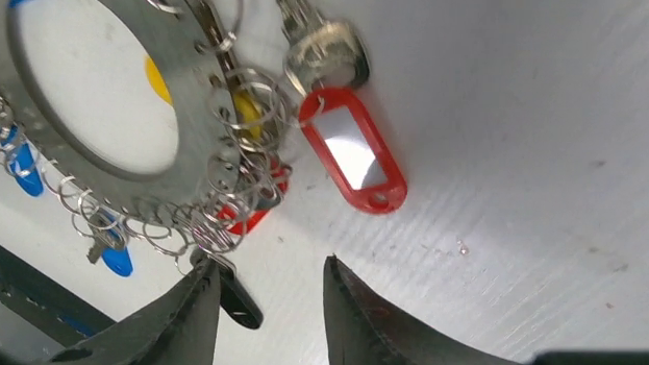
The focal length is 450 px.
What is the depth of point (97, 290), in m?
0.312
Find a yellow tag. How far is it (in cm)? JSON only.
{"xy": [157, 77], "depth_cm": 16.7}
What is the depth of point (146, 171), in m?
0.206
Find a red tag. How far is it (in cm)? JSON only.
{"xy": [352, 162], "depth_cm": 14.8}
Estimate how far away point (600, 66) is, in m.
0.103
